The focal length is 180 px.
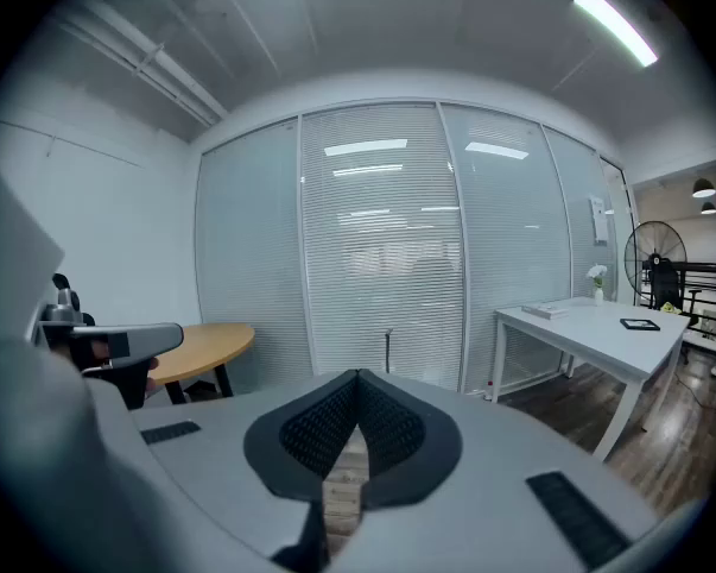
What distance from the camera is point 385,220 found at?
94.9 cm

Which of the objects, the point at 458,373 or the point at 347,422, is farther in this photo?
the point at 458,373

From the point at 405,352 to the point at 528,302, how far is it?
858 mm

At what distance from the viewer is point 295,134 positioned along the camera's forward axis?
0.96 metres

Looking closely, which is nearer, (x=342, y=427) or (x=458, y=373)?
(x=342, y=427)

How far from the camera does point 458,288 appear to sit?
93.6 centimetres

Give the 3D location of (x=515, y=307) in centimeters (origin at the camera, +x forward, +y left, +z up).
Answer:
(88.4, -97.1, -12.8)

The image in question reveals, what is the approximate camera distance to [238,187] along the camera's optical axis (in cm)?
103.2

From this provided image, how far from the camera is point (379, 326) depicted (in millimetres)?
1012

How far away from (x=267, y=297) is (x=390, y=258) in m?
0.79

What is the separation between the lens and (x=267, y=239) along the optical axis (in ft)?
3.42

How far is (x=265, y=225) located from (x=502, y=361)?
1.68 meters

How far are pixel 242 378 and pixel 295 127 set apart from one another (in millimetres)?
1855

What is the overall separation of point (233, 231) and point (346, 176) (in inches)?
32.68

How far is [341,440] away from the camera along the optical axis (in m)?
0.08

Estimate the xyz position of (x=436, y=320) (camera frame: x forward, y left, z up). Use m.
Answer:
(0.970, -0.450, -0.195)

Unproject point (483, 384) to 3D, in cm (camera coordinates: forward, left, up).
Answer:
(94.5, -82.5, -64.7)

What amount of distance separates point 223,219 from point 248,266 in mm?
418

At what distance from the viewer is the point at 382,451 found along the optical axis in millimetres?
73

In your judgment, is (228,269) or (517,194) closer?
(517,194)

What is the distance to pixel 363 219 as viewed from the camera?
0.96 m
